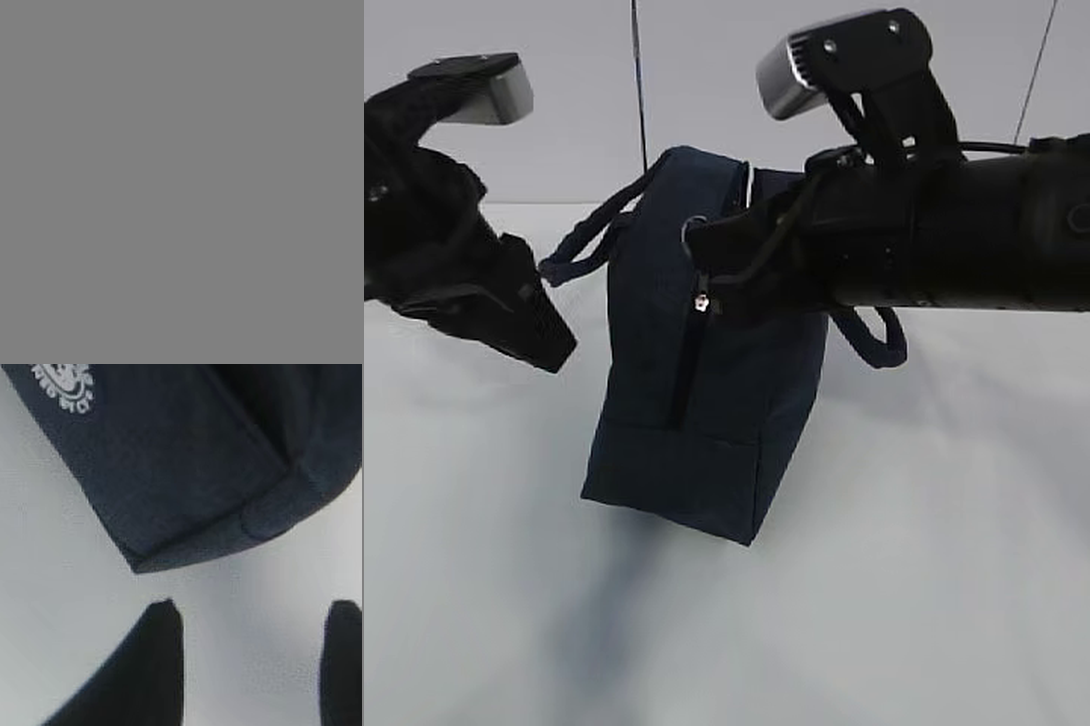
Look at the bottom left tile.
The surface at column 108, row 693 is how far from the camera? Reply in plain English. The z-distance from the camera to the surface at column 108, row 693 is 9.1 cm.
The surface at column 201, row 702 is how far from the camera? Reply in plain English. The z-distance from the camera to the surface at column 201, row 702 is 30.7 cm.
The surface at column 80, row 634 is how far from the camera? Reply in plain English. The z-distance from the camera to the surface at column 80, row 634 is 29.5 cm.
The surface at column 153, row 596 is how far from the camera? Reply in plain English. The z-distance from the camera to the surface at column 153, row 596 is 30.0 cm.
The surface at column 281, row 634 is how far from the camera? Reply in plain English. The z-distance from the camera to the surface at column 281, row 634 is 31.3 cm.
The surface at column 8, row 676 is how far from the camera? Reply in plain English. The z-distance from the camera to the surface at column 8, row 676 is 29.1 cm.
